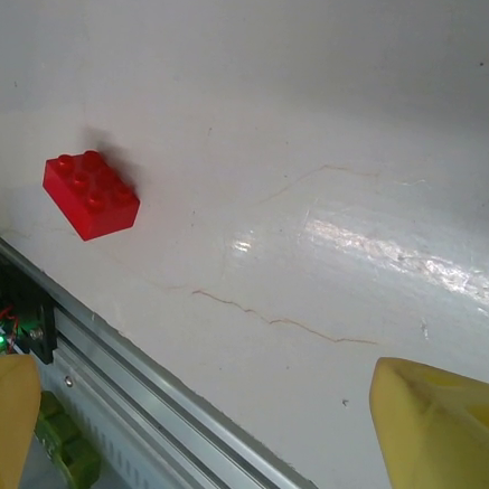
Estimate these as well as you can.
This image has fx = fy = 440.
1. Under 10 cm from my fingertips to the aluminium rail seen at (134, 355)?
No.
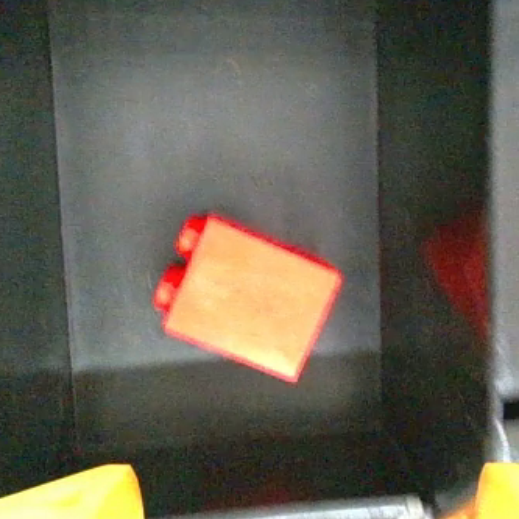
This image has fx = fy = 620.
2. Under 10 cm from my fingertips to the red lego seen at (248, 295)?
Yes.
